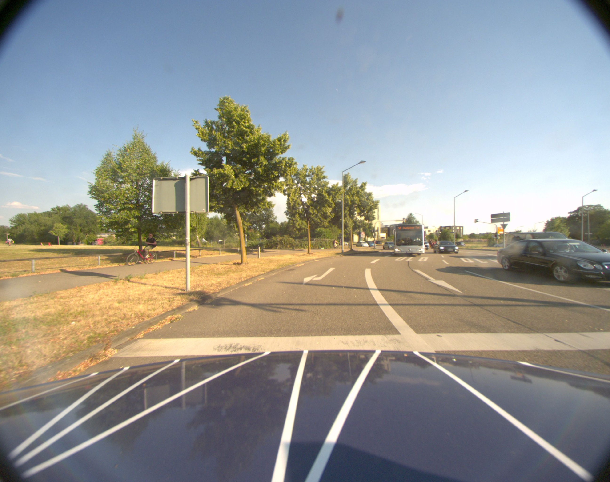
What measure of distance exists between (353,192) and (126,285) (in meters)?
24.3

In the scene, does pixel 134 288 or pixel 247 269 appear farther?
pixel 247 269

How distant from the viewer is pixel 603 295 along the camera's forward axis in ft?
19.5

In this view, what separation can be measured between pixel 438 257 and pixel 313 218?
11467mm

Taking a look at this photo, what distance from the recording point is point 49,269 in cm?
1073

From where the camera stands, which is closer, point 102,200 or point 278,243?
point 102,200

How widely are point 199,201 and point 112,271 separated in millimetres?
8221

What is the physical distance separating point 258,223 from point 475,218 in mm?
45742

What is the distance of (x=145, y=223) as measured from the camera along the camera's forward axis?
46.2 ft

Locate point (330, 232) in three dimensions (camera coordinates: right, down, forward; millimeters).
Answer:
(5216, -2336, 45635)

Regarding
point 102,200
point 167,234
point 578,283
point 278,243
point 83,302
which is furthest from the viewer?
point 278,243

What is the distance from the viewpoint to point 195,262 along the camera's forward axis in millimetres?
15070

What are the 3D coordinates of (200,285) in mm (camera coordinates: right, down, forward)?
(-3837, 1507, 7768)

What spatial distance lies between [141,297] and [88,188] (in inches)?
460

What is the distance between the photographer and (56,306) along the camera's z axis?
5292 millimetres

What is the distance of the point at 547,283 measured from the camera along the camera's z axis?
7401 mm

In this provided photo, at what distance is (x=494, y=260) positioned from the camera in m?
10.7

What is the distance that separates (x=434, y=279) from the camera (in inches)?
335

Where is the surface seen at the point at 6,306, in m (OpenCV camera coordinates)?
(-7.36, 1.55, 5.26)

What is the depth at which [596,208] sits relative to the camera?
75.5 m

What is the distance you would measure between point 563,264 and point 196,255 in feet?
72.1

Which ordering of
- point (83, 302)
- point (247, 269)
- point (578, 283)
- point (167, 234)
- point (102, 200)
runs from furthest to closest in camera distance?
1. point (167, 234)
2. point (102, 200)
3. point (247, 269)
4. point (578, 283)
5. point (83, 302)

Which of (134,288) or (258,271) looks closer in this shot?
(134,288)
